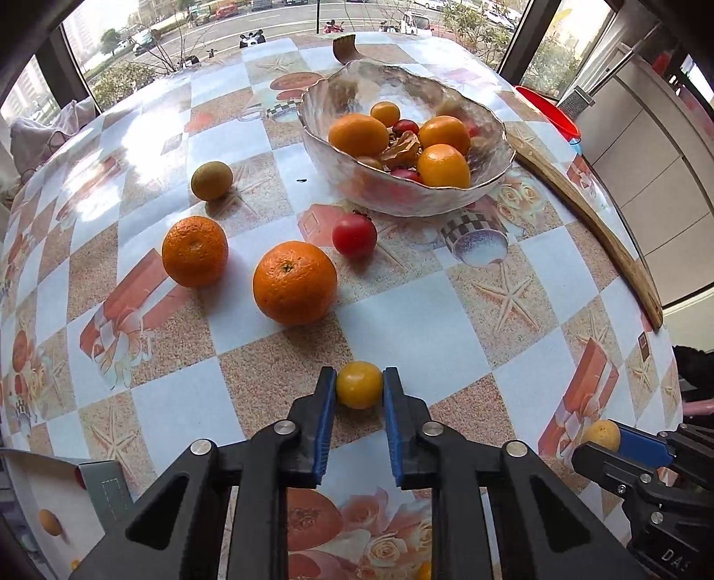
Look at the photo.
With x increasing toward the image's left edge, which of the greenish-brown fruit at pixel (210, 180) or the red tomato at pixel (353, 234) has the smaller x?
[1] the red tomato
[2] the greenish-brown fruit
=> 1
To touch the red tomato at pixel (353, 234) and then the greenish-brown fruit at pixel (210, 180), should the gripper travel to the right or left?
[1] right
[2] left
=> 2
